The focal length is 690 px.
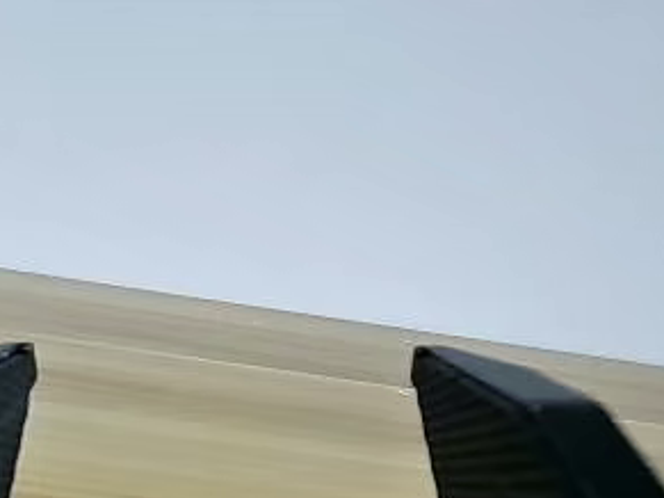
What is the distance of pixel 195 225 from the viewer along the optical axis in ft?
1.992

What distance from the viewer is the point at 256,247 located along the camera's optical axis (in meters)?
0.625

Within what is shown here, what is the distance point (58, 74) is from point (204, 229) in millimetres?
180

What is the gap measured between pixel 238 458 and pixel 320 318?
0.943 feet

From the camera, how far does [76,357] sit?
0.474 metres

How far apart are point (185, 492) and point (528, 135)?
17.34 inches

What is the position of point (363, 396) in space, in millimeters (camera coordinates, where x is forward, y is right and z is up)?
(520, 23, -110)

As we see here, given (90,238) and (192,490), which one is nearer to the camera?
(192,490)

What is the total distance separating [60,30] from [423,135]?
1.033ft

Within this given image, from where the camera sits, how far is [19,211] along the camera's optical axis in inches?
22.71

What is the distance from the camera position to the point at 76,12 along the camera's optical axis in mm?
538

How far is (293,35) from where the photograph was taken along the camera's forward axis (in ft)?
1.884

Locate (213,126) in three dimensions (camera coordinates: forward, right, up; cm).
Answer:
(58.1, -10.1, 10.3)

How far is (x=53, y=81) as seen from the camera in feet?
1.797

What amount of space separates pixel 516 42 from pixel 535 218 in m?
0.152

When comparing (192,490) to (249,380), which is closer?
(192,490)

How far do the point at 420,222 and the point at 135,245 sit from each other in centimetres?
25.7

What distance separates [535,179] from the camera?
648 mm

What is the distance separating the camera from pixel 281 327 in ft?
2.024

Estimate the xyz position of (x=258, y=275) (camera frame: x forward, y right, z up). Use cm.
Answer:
(63.4, -6.7, -2.4)
